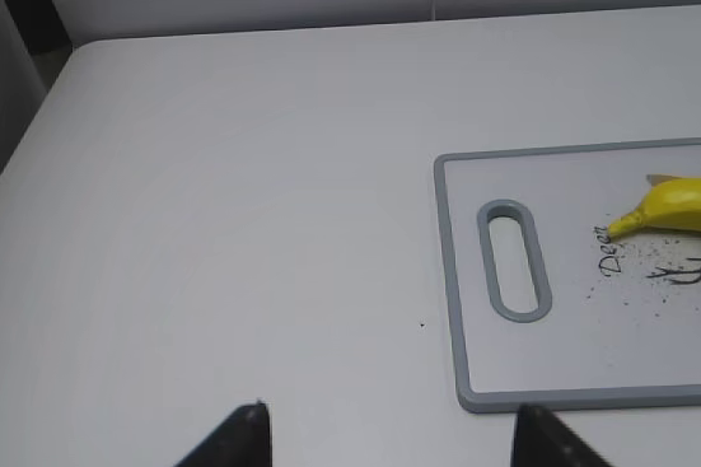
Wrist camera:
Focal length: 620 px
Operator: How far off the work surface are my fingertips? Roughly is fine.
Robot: ~22 cm
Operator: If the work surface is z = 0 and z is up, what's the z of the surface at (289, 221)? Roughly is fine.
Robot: ~0 cm
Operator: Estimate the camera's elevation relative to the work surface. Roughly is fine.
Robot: ~34 cm
